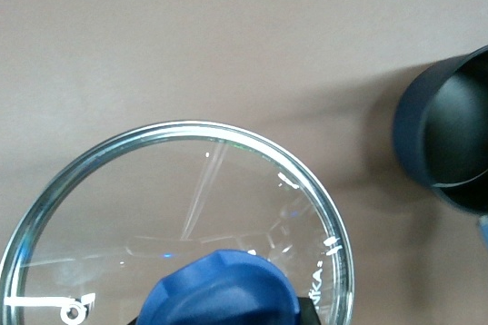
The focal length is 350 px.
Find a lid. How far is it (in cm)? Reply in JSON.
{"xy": [166, 194], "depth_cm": 42.3}
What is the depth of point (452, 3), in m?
0.386
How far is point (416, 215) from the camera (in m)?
0.446
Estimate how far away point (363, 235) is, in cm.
45.0
